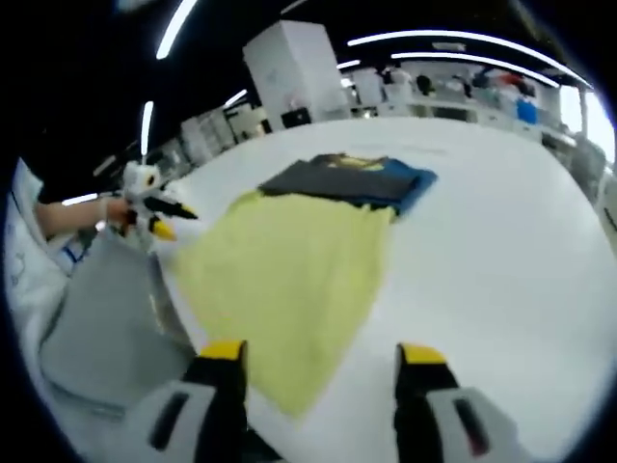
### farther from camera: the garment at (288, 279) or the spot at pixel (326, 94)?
Probably the spot at pixel (326, 94).

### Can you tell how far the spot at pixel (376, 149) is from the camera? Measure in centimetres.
Estimated at 47.2 cm.

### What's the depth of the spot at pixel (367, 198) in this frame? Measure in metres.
It's 0.266 m away.

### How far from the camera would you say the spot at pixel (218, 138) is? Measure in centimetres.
I'd estimate 482.5 cm.

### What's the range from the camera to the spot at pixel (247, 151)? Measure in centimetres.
Its depth is about 105.8 cm.

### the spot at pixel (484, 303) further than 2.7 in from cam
Yes

